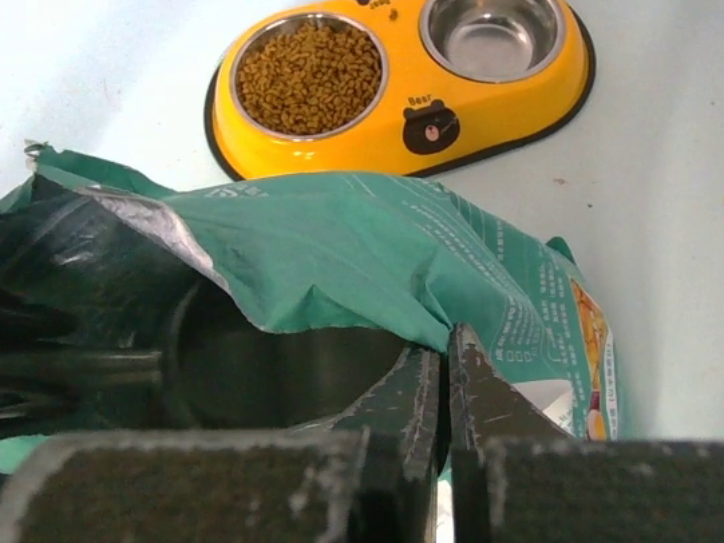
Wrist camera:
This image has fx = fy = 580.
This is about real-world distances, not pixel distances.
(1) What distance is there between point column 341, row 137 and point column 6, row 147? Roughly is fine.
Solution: roughly 32 cm
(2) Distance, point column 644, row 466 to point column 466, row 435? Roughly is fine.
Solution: roughly 5 cm
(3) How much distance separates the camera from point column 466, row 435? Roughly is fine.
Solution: roughly 8 cm
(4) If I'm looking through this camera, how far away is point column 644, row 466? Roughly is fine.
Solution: roughly 3 cm
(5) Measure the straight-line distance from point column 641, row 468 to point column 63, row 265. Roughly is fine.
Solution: roughly 20 cm
